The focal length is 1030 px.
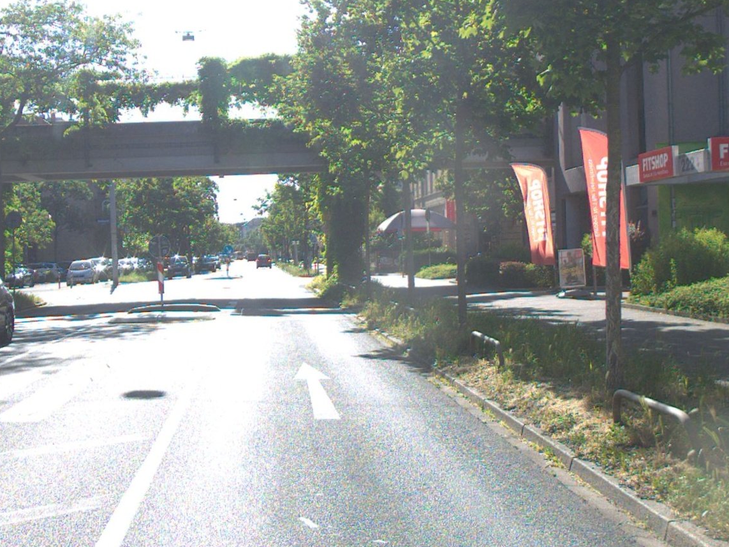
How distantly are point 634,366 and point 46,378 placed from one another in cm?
730

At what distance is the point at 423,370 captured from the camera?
44.5 feet

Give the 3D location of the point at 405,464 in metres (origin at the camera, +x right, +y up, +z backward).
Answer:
(0.31, -1.36, -7.77)

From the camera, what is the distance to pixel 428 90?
1435cm

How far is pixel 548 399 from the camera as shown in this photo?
9.48 metres

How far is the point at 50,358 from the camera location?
15.6m

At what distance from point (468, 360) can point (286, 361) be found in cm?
284

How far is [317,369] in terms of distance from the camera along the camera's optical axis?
536 inches

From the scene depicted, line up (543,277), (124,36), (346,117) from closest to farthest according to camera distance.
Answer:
(346,117) < (543,277) < (124,36)

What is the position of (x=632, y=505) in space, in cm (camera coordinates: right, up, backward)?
(164, -136, -651)

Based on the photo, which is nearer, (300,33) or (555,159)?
(300,33)

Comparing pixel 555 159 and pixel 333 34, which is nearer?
pixel 333 34

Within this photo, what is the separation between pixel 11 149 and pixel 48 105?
2.17 m

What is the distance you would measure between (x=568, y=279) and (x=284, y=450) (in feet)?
60.9

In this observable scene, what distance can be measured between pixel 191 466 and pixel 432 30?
9.13 m

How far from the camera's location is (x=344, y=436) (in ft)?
28.8

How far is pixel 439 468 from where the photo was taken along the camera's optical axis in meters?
7.55

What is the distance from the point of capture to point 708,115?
96.5 feet

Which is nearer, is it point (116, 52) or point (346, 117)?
point (346, 117)

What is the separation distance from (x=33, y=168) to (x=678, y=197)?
2301 cm

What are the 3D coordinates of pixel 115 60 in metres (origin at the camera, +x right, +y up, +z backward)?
(-7.79, 6.33, -31.64)

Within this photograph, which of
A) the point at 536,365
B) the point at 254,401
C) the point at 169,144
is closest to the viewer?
the point at 254,401

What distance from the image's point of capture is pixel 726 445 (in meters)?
6.57
